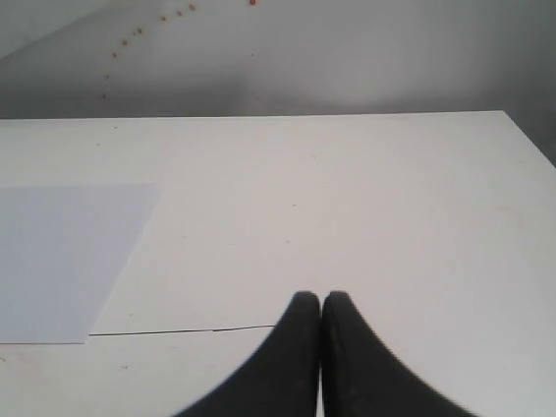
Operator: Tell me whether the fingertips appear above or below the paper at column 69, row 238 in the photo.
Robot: below
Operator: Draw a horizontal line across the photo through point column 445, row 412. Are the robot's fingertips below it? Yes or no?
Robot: no
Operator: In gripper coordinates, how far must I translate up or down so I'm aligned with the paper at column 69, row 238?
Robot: 10.1 centimetres down
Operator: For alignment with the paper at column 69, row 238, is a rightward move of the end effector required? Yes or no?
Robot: no
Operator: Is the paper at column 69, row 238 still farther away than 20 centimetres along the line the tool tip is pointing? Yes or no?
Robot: yes
